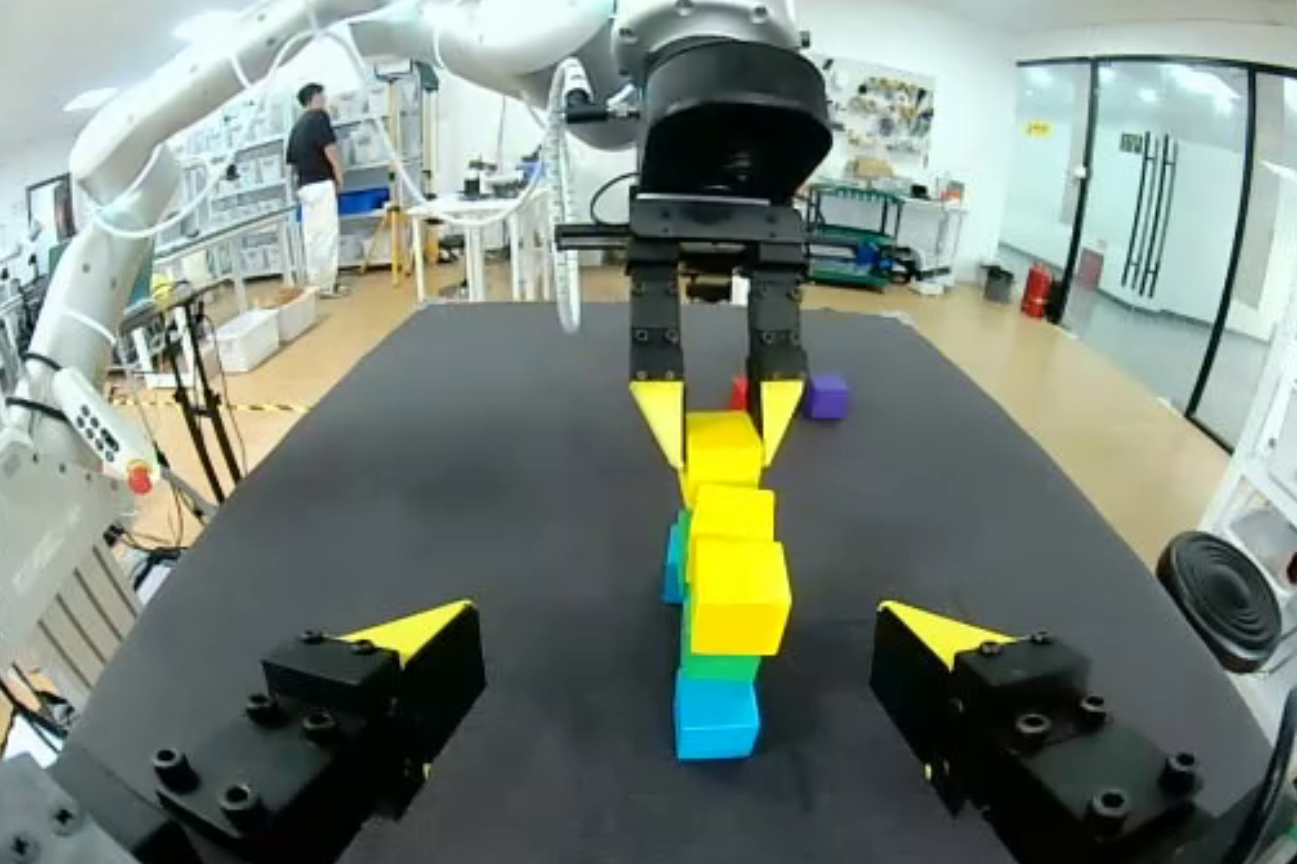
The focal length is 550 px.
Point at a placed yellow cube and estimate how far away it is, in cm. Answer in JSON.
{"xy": [728, 509], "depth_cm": 20.5}
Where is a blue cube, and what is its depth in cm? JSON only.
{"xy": [718, 715], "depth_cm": 18.4}
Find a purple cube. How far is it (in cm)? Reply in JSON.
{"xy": [826, 398], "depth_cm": 45.3}
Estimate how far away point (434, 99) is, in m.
3.442
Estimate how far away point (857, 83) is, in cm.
382.8
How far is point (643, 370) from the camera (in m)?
0.236
